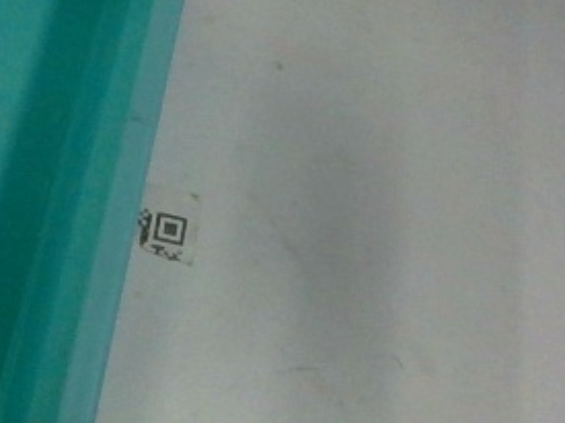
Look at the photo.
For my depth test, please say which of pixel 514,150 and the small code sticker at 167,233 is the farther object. pixel 514,150
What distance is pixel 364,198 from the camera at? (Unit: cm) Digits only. 22.9
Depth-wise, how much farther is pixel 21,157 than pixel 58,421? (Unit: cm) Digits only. 11.0
